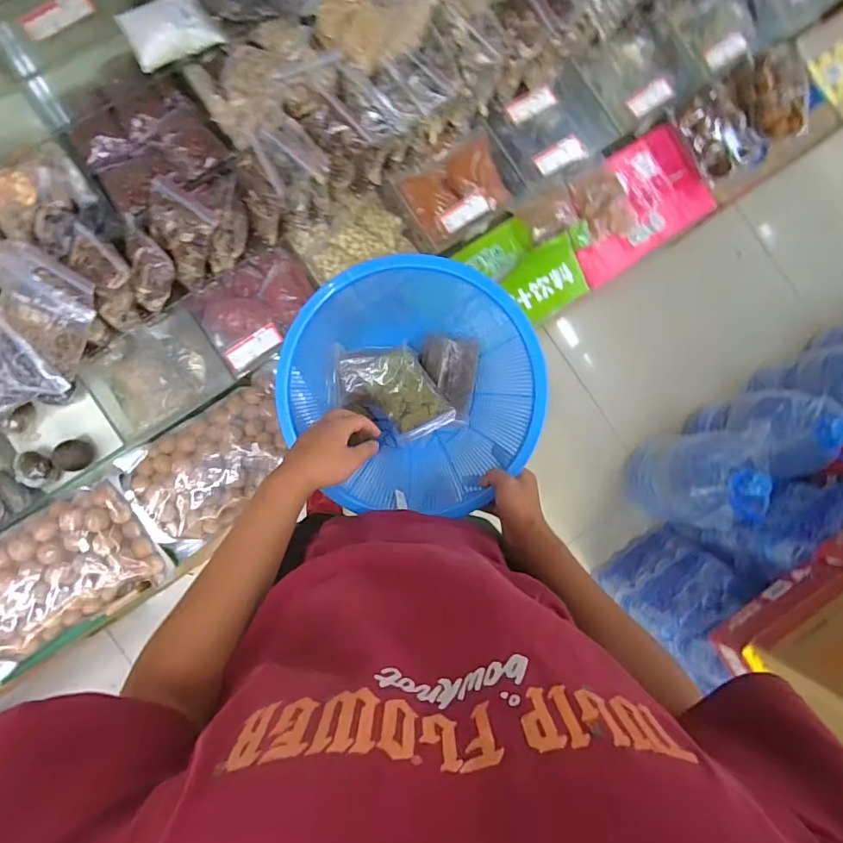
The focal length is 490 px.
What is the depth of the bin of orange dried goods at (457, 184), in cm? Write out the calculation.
Opposite edges: (406, 227), (510, 162)
Physical span ≈ 22.0 cm
Span in pixels = √((510 - 406)² + (227 - 162)²) = 123 px
Depth = focal length · physical span / span in pixels = 490 · 22.0 / 123 = 87.6 cm
